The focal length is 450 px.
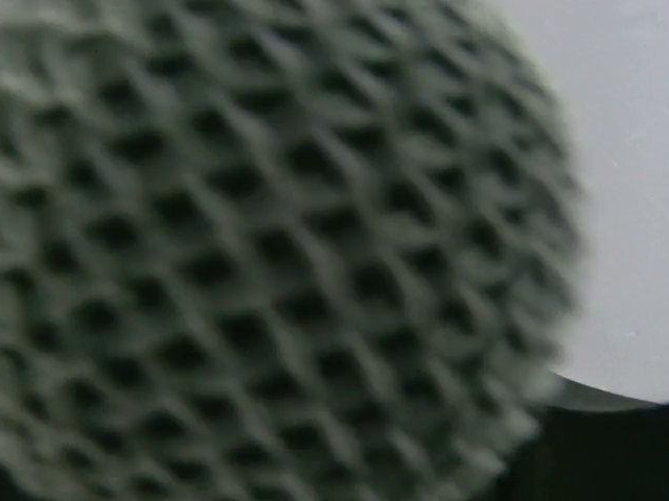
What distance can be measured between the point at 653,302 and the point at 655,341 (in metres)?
0.058

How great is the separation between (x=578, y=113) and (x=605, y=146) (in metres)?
0.041

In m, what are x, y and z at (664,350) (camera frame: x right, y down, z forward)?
(0.373, 0.113, 0.522)

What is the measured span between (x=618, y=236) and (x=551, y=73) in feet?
0.600

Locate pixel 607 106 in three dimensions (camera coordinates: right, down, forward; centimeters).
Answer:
(24.4, -12.8, 41.2)

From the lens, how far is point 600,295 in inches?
20.45

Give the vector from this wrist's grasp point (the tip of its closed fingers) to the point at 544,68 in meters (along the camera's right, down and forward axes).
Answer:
(0.199, -0.185, 0.268)

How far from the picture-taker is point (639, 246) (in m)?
0.470

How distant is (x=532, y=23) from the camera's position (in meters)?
0.401

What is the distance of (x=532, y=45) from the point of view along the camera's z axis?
0.411 metres

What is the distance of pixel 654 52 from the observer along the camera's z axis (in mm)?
377

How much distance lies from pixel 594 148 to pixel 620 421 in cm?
45.7

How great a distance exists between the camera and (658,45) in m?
0.373

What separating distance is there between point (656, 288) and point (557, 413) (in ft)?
1.726

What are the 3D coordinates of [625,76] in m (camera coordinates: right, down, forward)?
(0.248, -0.148, 0.394)

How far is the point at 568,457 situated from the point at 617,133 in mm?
446

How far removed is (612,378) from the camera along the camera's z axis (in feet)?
1.891

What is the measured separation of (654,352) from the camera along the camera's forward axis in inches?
20.86

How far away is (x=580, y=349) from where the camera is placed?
0.573 meters
